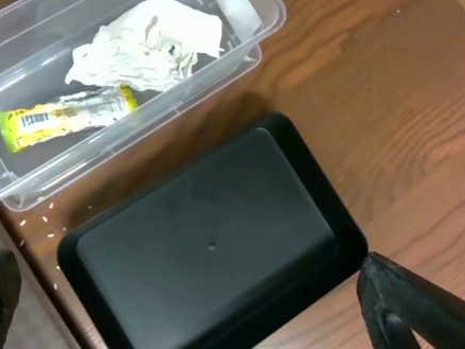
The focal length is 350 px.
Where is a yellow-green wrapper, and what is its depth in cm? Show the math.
Position in the image: (66, 119)
Edge pixels: (1, 133), (136, 104)
Size in the image = √((136 − 1)² + (133 − 104)²) = 138 px
Actual size ≈ 13.5 cm
Distance = focal length × actual size ÷ size in the image = 350 × 13.5 ÷ 138 = 34.2 cm
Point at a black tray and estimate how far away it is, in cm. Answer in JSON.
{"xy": [209, 242], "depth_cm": 37.3}
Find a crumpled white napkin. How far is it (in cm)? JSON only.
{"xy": [145, 47], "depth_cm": 36.9}
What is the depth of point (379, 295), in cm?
8.6
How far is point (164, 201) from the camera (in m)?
0.37
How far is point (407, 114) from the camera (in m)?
0.42
